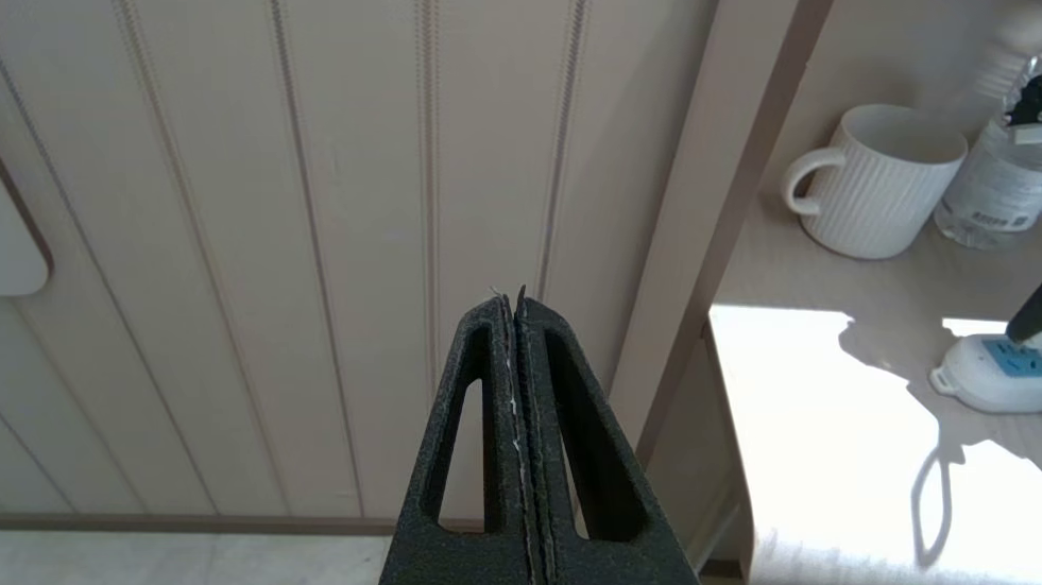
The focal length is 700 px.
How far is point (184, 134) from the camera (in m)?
0.611
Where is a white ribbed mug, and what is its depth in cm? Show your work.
Position in the image: (890, 159)
Opposite edges: (826, 245), (910, 109)
Apparent size = sqrt((910 - 826)^2 + (245 - 109)^2) = 160 px
Real size: about 11.9 cm
Distance = focal length * real size / apparent size = 700 * 11.9 / 160 = 52.1 cm
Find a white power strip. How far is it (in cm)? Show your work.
Position in the image: (1008, 377)
Opposite edges: (1029, 347), (1029, 412)
Apparent size = 412 - 347 = 65 px
Real size: about 4.3 cm
Distance = focal length * real size / apparent size = 700 * 4.3 / 65 = 46.3 cm
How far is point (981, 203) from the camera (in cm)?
54.1
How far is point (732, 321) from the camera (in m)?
0.503
